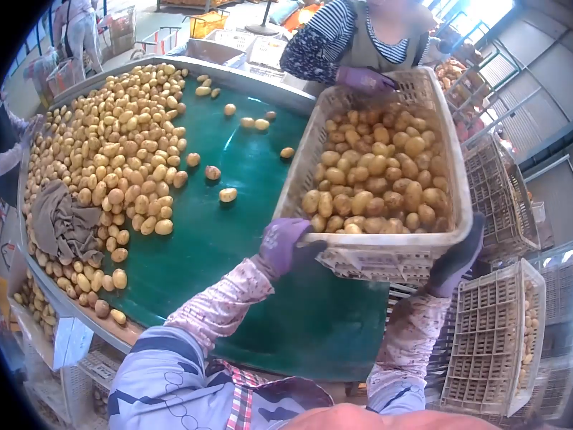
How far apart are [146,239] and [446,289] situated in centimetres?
66.9

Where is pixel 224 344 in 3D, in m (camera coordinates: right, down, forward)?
(-0.158, 0.312, 0.455)

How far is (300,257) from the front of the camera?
55.7cm

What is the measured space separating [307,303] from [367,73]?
0.690m

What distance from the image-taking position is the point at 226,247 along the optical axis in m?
0.569

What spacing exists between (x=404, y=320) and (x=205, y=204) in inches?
22.23

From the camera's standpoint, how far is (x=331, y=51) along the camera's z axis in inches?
20.33

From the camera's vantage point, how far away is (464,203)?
23.5 centimetres

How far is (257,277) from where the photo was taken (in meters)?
0.353

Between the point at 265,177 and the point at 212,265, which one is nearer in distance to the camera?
the point at 212,265

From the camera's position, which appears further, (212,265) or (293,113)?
(293,113)

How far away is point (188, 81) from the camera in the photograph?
0.744 metres

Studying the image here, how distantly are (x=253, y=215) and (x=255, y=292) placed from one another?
0.307 m

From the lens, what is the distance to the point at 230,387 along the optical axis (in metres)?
0.201

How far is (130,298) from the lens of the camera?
0.436 m

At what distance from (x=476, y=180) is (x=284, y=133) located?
0.842 m

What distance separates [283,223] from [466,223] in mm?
285

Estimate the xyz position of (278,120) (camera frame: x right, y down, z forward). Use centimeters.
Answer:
(-3.5, -34.2, 74.6)

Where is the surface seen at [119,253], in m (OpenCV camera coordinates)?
(-0.446, 0.097, 0.453)

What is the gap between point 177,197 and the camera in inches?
23.03
